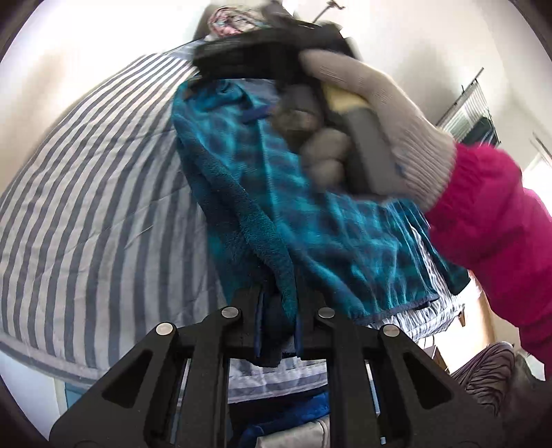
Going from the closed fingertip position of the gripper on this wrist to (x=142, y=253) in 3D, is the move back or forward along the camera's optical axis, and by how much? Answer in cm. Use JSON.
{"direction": "forward", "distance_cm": 3.5}

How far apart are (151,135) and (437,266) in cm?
71.0

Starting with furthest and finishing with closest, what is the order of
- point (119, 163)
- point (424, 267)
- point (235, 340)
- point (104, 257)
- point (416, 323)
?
point (424, 267)
point (416, 323)
point (119, 163)
point (104, 257)
point (235, 340)

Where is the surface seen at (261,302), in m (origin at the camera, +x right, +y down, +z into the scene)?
(-0.006, 0.037, 0.088)

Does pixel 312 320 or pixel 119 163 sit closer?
pixel 312 320

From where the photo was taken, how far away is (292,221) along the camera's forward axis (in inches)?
10.20

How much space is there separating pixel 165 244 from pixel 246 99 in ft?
1.126

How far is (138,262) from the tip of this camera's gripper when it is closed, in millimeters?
126

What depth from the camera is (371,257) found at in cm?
29.9

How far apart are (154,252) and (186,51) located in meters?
0.873

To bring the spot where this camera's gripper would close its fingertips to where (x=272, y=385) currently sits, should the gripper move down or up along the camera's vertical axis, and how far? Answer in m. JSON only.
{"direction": "down", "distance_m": 0.116}

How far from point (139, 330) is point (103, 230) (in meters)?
0.100

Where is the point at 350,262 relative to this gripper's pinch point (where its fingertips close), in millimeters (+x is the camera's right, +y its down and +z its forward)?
(102, 23, 140)

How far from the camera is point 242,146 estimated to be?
0.293 metres

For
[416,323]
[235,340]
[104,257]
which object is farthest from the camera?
[416,323]

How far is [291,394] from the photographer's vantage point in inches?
5.98

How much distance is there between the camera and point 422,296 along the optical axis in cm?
31.0

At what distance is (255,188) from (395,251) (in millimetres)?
277

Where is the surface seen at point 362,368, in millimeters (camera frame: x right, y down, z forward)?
(26, 45, 48)

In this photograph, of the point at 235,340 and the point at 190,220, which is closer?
the point at 235,340

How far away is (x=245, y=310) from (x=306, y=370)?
5.96 inches

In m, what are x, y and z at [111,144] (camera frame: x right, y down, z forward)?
(-0.222, -0.101, 0.209)

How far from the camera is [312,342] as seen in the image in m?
0.065

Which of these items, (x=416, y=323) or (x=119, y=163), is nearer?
(x=119, y=163)

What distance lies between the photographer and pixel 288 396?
0.150 m

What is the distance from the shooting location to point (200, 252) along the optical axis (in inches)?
7.69

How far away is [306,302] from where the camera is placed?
0.087m
